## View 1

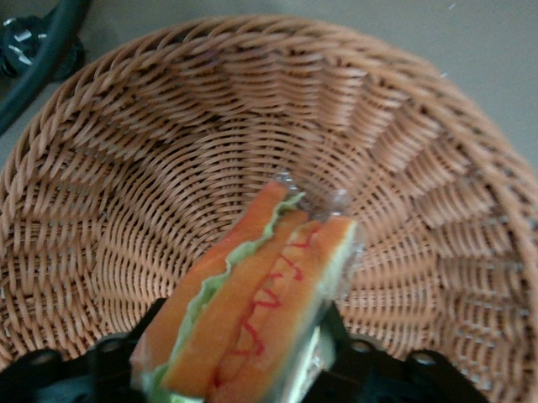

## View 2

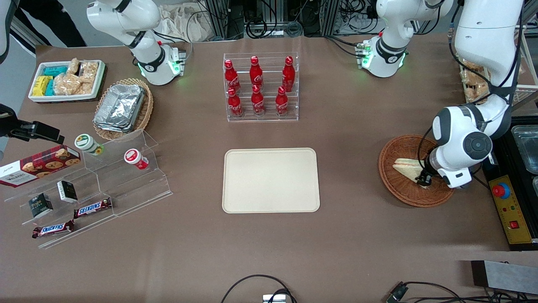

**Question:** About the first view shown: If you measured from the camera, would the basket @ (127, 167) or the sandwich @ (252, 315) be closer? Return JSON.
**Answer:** {"estimate": "sandwich"}

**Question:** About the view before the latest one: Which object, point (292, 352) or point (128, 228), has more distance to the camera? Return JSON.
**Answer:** {"estimate": "point (128, 228)"}

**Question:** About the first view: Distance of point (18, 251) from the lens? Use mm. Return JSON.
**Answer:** {"estimate_mm": 183}

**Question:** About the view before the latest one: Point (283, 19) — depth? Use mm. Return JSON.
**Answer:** {"estimate_mm": 139}

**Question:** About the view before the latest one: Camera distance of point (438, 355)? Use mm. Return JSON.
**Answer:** {"estimate_mm": 103}

